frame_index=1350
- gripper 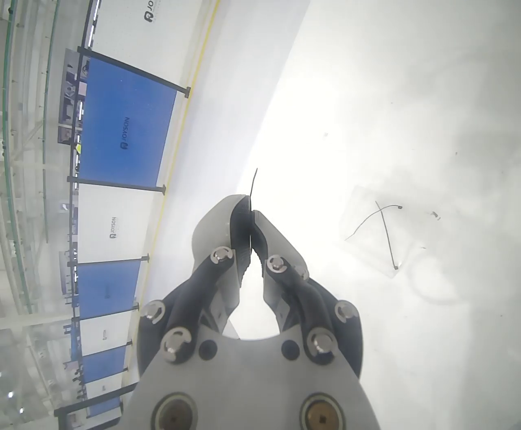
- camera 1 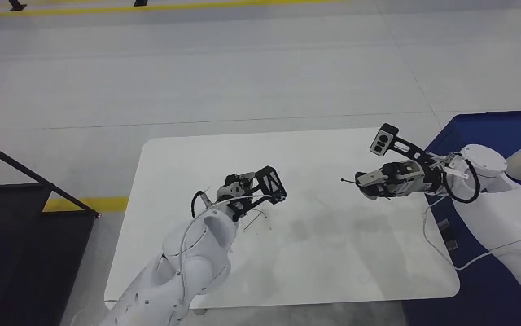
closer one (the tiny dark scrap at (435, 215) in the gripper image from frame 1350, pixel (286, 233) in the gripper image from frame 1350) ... The tiny dark scrap at (435, 215) in the gripper image from frame 1350.
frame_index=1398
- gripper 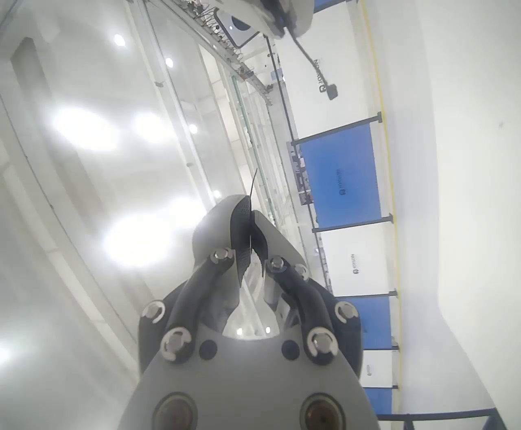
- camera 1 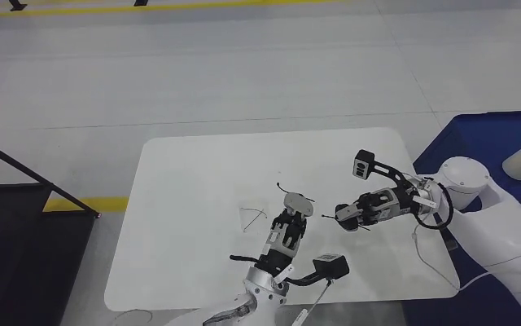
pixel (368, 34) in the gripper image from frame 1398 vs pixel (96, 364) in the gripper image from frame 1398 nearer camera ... Pixel (368, 34) in the gripper image from frame 1398.
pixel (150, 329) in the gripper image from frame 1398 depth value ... 6.7 centimetres.
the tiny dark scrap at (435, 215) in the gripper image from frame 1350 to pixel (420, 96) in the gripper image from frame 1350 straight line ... 16.0 centimetres.
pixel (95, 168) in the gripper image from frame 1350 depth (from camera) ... 240.7 centimetres.
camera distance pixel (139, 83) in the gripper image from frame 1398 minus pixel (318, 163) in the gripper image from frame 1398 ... 108.7 centimetres.
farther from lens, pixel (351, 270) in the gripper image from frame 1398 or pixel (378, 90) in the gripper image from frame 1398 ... Pixel (351, 270) in the gripper image from frame 1398.
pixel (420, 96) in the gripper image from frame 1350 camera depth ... 24.4 centimetres.
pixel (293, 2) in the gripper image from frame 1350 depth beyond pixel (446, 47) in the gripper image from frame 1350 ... 106.7 centimetres.
